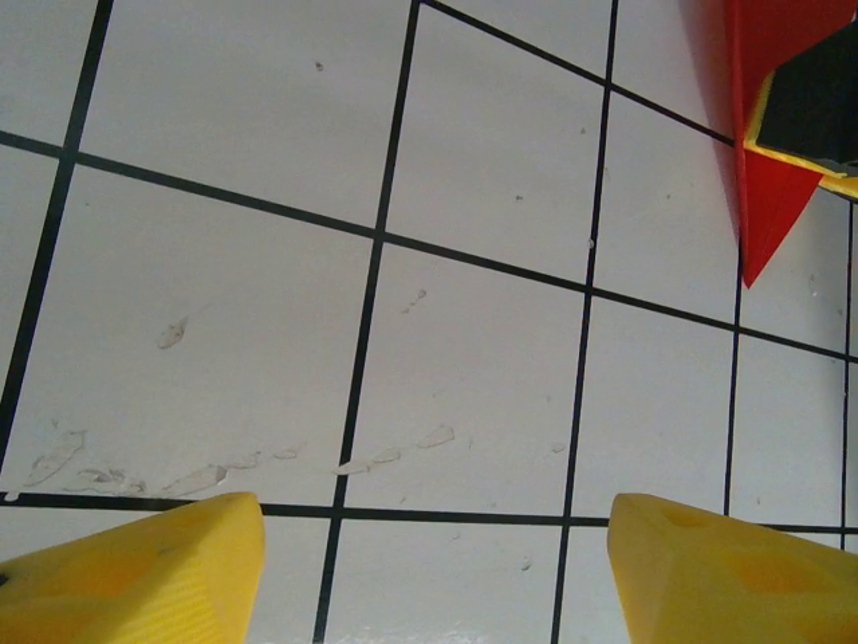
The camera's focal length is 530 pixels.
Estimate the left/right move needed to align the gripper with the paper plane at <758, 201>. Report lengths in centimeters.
Close to 17.4 cm to the right.
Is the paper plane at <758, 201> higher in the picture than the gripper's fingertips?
Yes.
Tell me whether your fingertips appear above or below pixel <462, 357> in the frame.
In the frame, the fingertips are below pixel <462, 357>.
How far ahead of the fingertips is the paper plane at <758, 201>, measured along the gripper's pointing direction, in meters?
Roughly 0.212 m ahead of the tips.
